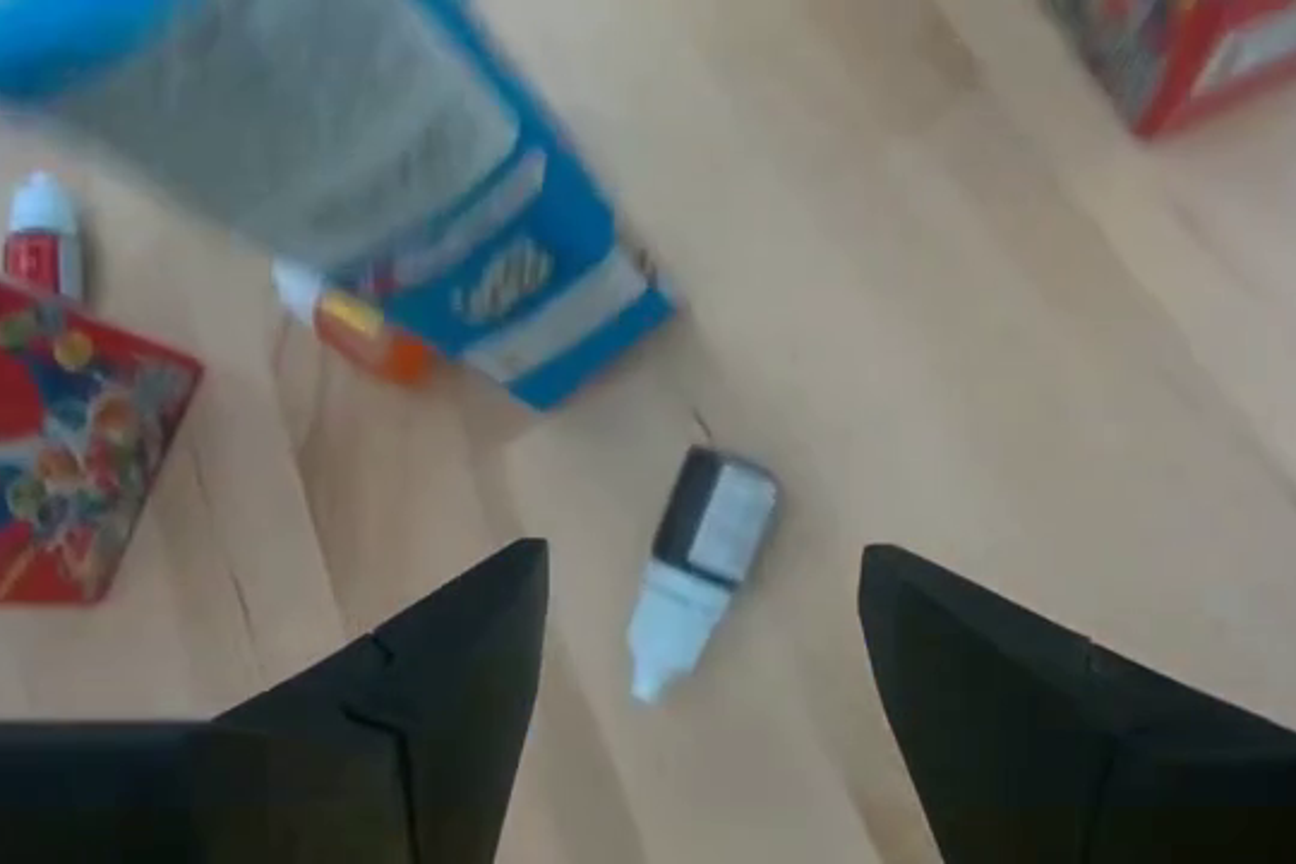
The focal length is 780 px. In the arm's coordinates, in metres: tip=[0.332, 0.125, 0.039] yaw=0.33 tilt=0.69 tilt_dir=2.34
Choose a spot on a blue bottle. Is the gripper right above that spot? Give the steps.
Blue bottle: at (334, 123)
Going straight down, the gripper lands at: (752, 578)
Error right in the image ≈ -0.033 m
Error up in the image ≈ 0.047 m
Image right, in the arm's axes = (cos(yaw), sin(yaw)) = (cos(0.33), sin(0.33)) = (0.946, 0.324)
Image up, in the arm's axes = (-sin(yaw), cos(yaw)) = (-0.324, 0.946)
Move = error right × image right + error up × image up = -0.033 × (0.946, 0.324) + 0.047 × (-0.324, 0.946) = (-0.046, 0.034) m
Goal = tip + move = (0.332, 0.125) + (-0.046, 0.034) = (0.286, 0.159) m
Distance to move = √((-0.046)² + 0.034²) = 0.057 m
Lined up (within 0.02 m)? 0.057 ≥ 0.02, so no
